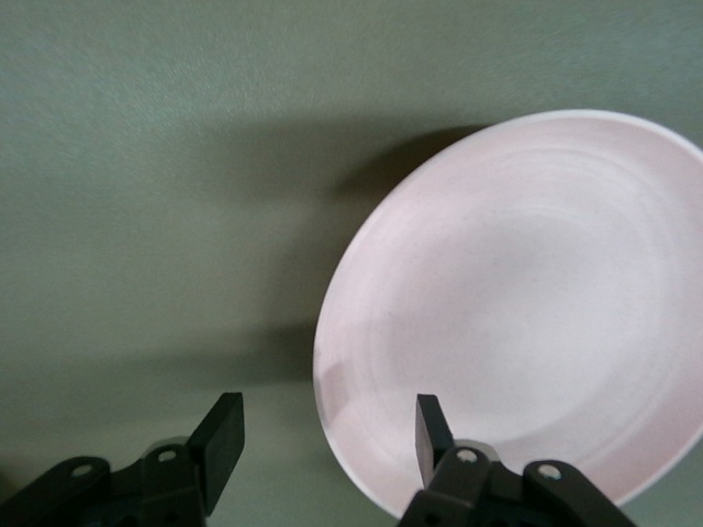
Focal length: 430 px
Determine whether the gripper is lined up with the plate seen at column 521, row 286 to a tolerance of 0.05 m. Nope.
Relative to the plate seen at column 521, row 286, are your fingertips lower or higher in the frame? Lower.
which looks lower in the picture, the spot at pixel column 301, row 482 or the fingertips The spot at pixel column 301, row 482.
